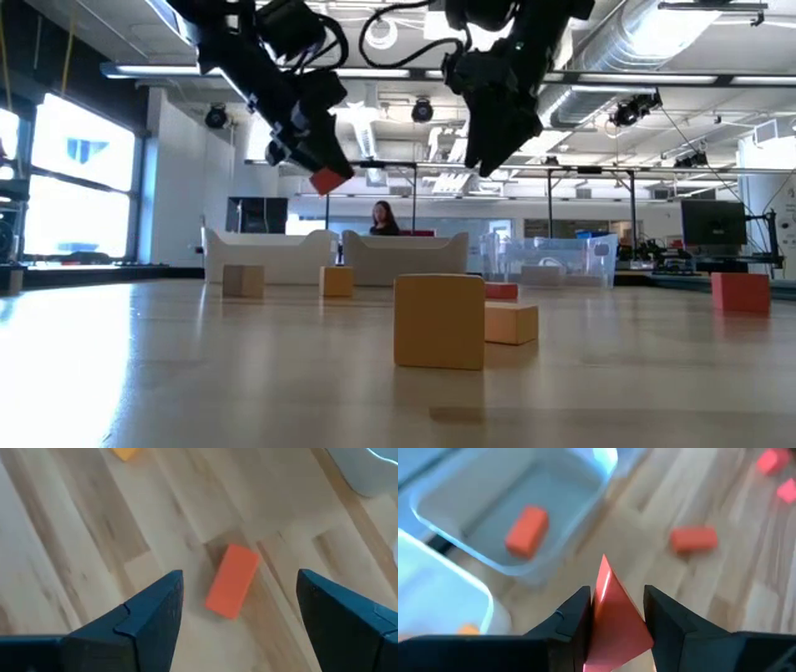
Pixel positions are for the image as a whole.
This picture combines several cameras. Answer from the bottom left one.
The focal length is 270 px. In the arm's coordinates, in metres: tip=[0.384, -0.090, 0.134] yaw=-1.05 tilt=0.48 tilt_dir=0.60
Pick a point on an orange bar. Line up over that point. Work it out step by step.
Orange bar: at (232, 581)
Where the gripper would land: (235, 574)
Error right in the image ≈ -0.003 m
Error up in the image ≈ -0.007 m
Image right, in the arm's axes = (cos(yaw), sin(yaw)) = (cos(-1.05), sin(-1.05)) = (0.498, -0.867)
Image up, in the arm's axes = (-sin(yaw), cos(yaw)) = (0.867, 0.498)
Move = error right × image right + error up × image up = -0.003 × (0.498, -0.867) + (-0.007) × (0.867, 0.498) = (-0.008, -0.001) m
Target = tip + move = (0.384, -0.090) + (-0.008, -0.001) = (0.376, -0.091) m
Length of the move = √((-0.008)² + (-0.001)²) = 0.008 m
Lined up to begin with (within 0.02 m)? 0.008 < 0.02, so yes
